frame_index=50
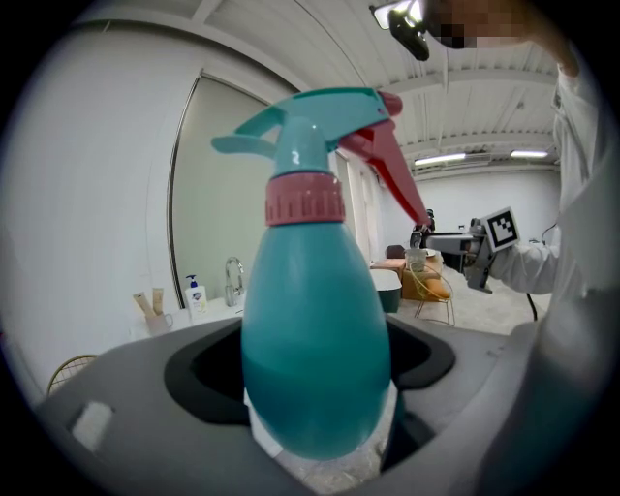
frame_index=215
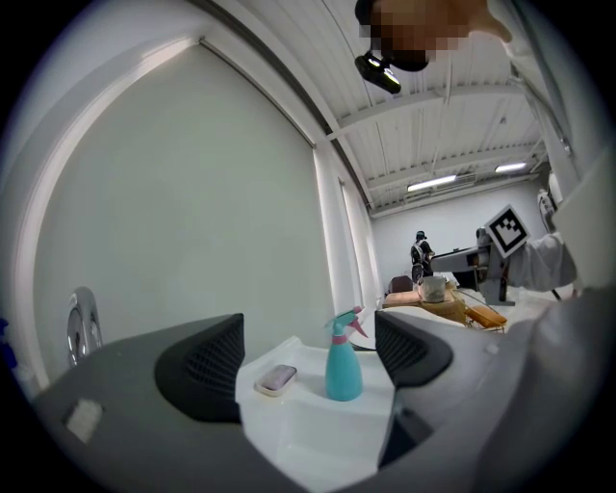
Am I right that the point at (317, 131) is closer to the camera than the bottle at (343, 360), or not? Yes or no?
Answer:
No.
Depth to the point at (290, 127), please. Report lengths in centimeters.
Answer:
Around 112.1 cm.
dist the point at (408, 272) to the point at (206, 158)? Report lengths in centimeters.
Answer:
Around 413.7 cm.
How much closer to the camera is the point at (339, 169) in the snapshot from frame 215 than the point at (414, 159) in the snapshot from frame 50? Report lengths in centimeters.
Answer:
43.9 cm.
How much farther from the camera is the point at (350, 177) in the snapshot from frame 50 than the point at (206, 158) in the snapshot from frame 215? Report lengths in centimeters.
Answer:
192.8 cm.
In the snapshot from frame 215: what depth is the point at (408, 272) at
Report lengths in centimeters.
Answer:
Around 321.5 cm.
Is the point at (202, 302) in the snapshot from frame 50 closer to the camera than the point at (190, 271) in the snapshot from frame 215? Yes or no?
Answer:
No.
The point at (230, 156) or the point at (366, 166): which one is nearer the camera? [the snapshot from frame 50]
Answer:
The point at (230, 156).
